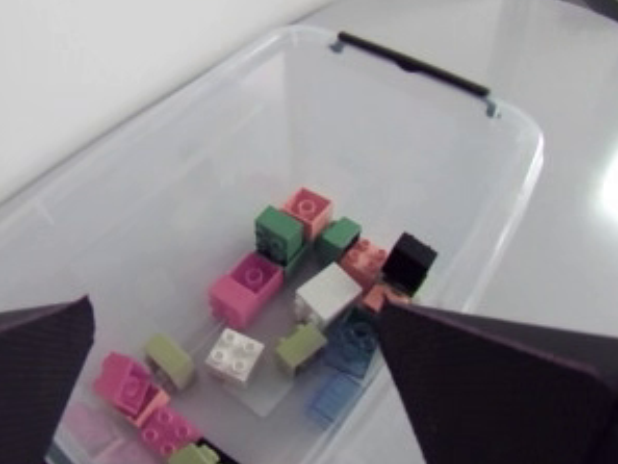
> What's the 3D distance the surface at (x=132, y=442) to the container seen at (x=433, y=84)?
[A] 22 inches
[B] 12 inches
B
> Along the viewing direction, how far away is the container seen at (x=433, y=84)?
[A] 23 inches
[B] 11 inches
B
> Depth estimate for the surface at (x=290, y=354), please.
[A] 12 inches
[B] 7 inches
A
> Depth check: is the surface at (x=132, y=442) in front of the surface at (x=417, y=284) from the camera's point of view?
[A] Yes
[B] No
A
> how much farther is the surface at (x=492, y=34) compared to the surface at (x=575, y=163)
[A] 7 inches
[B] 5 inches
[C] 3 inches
A
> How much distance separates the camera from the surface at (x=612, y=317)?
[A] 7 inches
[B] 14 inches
B
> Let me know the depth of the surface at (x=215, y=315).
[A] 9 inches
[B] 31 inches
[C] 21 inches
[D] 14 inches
D
